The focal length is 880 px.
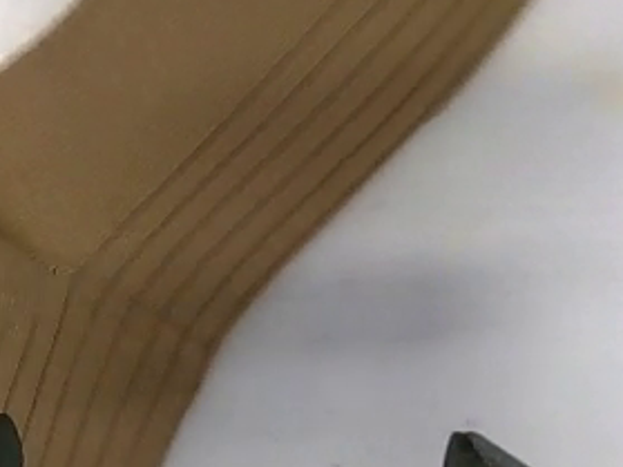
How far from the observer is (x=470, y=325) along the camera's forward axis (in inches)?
9.39

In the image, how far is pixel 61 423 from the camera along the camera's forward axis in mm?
205

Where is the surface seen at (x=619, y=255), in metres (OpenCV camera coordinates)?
(0.086, 0.007, 0.249)

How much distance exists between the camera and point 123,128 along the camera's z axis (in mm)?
201

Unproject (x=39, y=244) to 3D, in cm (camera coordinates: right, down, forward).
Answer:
(-6.2, 0.3, 19.8)

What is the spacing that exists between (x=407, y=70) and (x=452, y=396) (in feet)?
0.288

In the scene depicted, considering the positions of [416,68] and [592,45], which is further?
[592,45]

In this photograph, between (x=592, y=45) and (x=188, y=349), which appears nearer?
(x=188, y=349)

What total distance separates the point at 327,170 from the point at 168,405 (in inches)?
2.73

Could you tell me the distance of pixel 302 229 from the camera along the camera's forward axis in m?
0.218

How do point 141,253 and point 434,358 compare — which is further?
point 434,358

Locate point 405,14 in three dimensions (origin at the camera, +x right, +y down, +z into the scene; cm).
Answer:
(2.2, -5.0, 21.3)

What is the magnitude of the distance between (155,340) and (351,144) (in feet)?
0.221

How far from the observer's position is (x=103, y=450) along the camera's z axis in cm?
20.9

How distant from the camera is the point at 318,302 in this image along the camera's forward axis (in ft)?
0.738

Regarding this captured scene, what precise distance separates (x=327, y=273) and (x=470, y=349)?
0.154 ft

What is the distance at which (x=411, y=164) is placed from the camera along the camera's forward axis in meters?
0.228

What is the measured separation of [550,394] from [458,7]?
0.109 metres

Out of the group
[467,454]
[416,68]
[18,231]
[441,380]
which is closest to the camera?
[467,454]

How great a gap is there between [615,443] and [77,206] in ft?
0.553

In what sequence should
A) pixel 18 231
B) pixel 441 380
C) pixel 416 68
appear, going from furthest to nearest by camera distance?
pixel 441 380 → pixel 416 68 → pixel 18 231

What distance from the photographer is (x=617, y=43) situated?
24.1 centimetres

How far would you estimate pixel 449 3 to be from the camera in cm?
21.4
